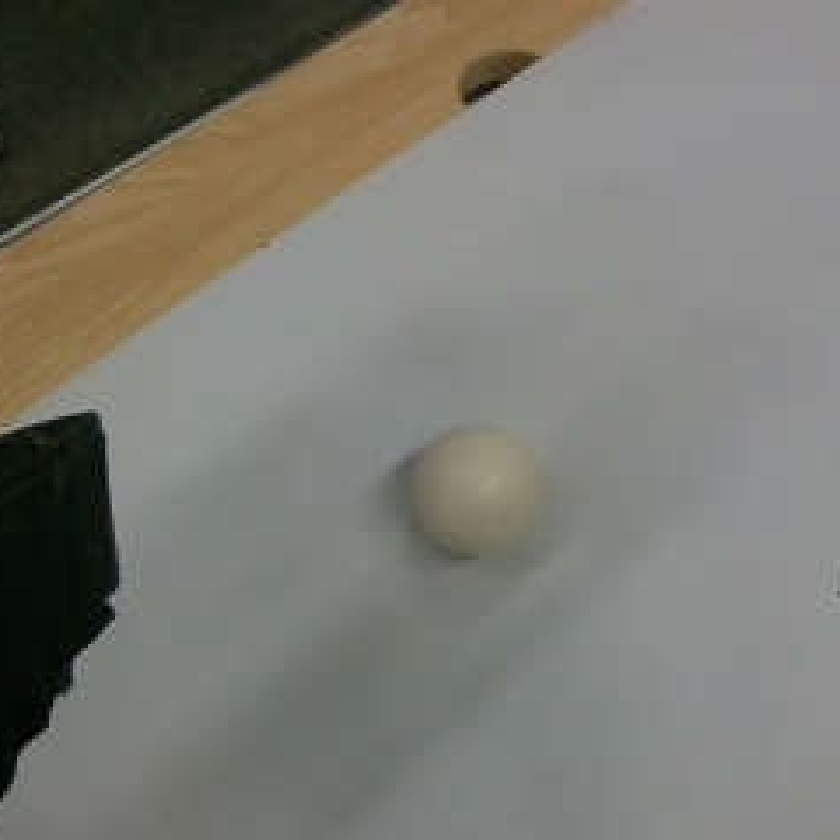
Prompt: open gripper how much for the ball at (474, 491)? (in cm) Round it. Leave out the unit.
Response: 4

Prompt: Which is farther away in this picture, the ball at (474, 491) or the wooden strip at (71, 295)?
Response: wooden strip

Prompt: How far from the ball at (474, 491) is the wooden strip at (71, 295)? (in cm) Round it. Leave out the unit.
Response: 21

